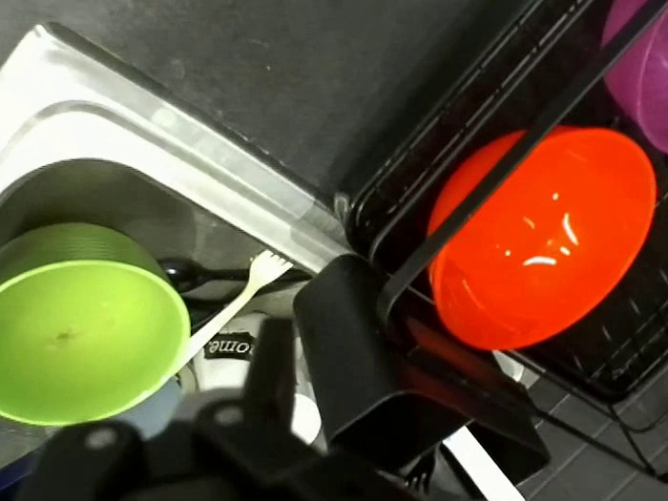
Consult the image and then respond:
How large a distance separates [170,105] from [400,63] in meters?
0.13

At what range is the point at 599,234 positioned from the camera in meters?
0.41

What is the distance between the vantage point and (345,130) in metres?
0.40

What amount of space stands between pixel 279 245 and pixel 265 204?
31 mm

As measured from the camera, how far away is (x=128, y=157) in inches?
13.94

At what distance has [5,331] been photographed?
47.8cm

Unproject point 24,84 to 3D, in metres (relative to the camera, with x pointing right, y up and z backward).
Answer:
(-0.138, 0.074, -0.319)

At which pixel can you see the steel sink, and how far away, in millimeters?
[63, 67], 319 millimeters

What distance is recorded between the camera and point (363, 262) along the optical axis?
374mm

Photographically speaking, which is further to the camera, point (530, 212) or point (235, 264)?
point (235, 264)

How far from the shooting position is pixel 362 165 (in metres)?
0.40

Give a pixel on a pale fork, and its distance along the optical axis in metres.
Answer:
(237, 304), 0.602 metres

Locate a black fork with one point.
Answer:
(421, 473)

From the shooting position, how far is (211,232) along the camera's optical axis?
1.835 feet

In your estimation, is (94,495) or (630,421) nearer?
(94,495)

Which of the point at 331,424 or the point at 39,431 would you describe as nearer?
the point at 331,424

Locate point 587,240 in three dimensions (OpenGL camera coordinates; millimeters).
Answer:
(153, 6, -416)

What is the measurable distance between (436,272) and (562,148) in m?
0.09

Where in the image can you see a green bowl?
(73,335)

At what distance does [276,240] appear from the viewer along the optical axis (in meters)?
0.41

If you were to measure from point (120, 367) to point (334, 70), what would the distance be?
284 millimetres

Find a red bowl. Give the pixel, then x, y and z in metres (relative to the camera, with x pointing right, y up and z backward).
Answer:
(545,239), at (0.128, 0.007, -0.420)
